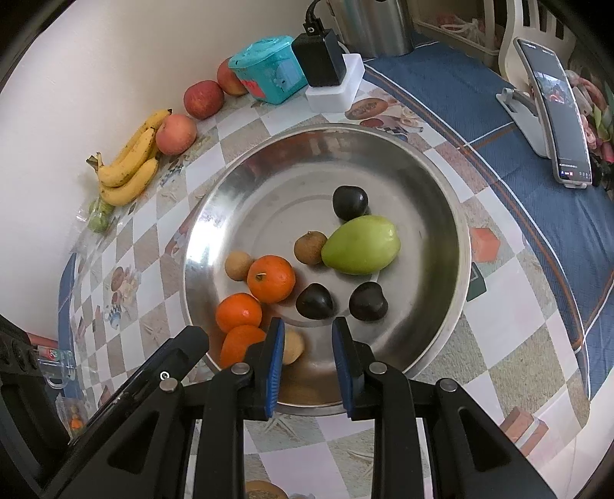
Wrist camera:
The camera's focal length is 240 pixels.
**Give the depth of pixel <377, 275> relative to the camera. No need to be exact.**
approximately 7 inches

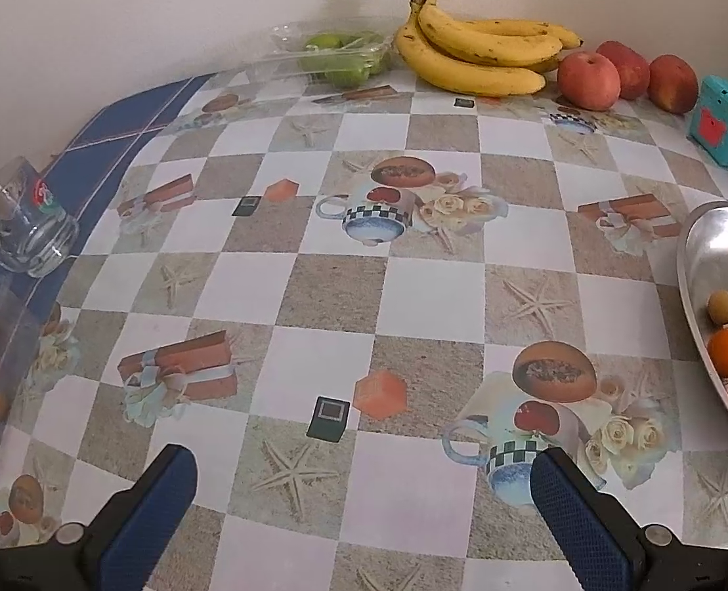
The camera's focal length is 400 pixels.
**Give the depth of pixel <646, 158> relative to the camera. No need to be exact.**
approximately 12 inches

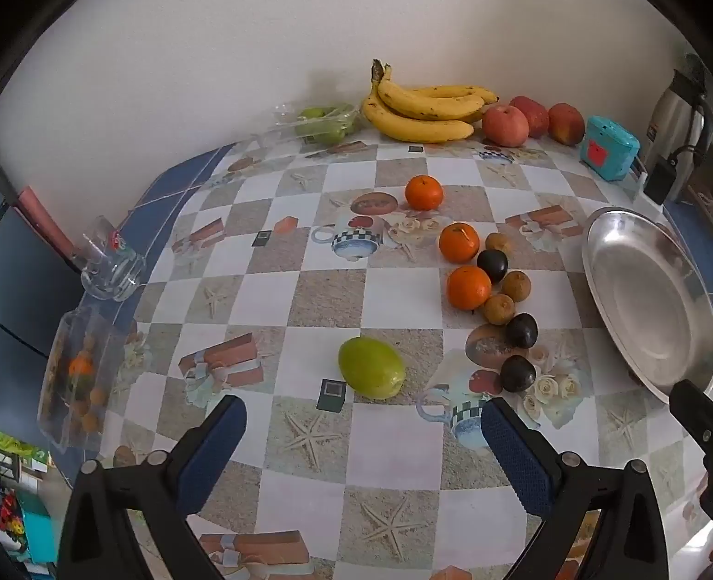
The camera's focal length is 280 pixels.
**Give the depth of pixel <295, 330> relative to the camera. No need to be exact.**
approximately 9 inches

